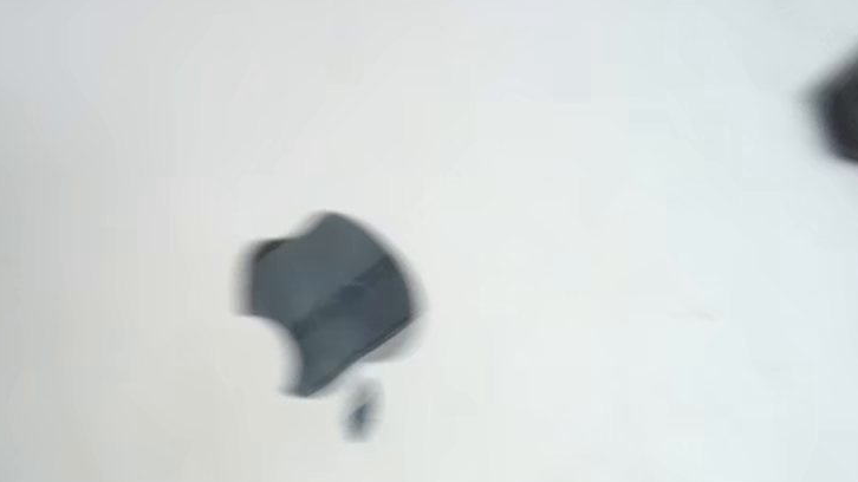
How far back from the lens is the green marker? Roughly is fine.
Not in view.
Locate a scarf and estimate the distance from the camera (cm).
Scarf not found.
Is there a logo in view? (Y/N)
Y.
